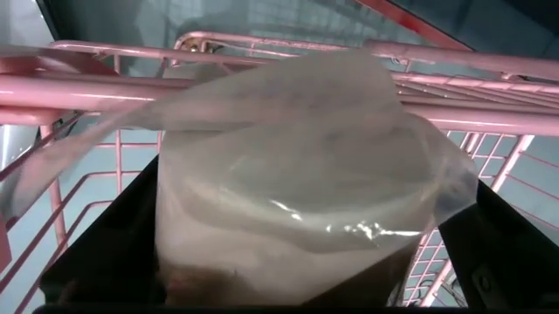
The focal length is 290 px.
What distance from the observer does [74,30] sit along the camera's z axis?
1.883 ft

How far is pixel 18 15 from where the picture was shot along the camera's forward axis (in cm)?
47.3
